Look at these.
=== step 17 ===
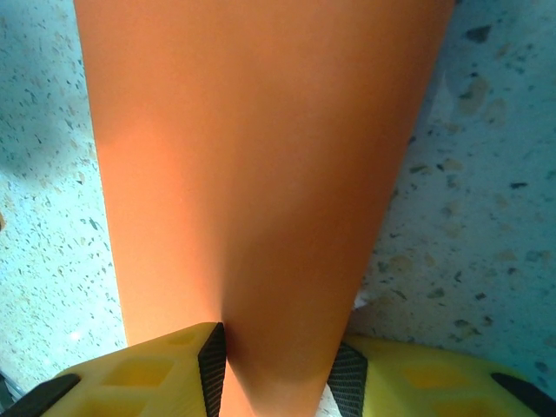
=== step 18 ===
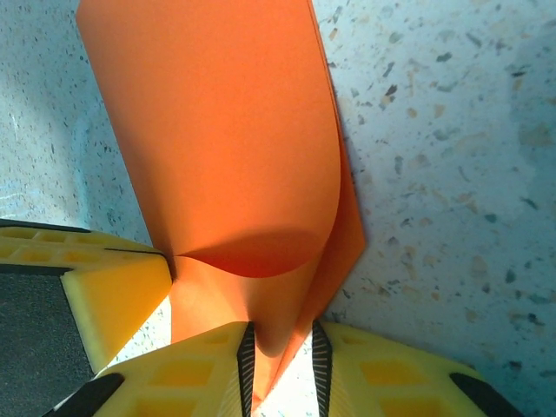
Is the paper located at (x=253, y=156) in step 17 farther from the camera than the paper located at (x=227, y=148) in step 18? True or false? False.
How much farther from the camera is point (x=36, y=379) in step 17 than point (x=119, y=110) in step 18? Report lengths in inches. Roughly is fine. 5
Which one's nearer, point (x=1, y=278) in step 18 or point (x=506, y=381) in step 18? point (x=506, y=381) in step 18
